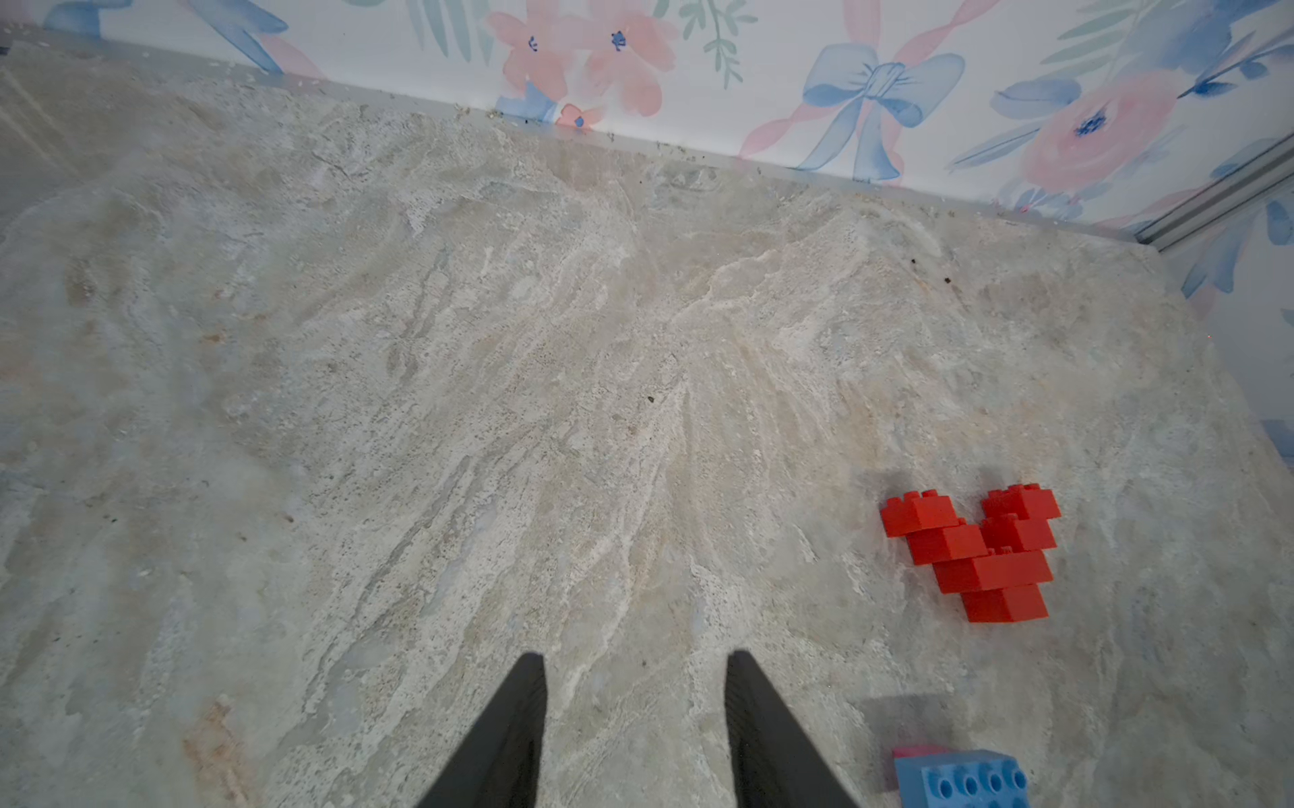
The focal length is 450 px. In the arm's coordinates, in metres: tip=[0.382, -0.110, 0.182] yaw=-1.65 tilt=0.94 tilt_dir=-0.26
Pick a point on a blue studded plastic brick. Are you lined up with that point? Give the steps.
Blue studded plastic brick: at (977, 778)
Going straight down, the gripper lands at: (561, 651)
Offset right in the image ≈ 0.211 m
Offset up in the image ≈ -0.055 m
Image right, in the arm's axes = (cos(yaw), sin(yaw)) = (cos(-1.65), sin(-1.65)) = (-0.079, -0.997)
Image up, in the arm's axes = (-sin(yaw), cos(yaw)) = (0.997, -0.079)
Move = offset right × image right + offset up × image up = 0.211 × (-0.079, -0.997) + (-0.055) × (0.997, -0.079) = (-0.072, -0.206) m
New position = tip + move = (0.382, -0.110) + (-0.072, -0.206) = (0.310, -0.316) m
Length of the move = √((-0.072)² + (-0.206)²) = 0.218 m
Lined up (within 0.02 m)? 0.218 ≥ 0.02, so no
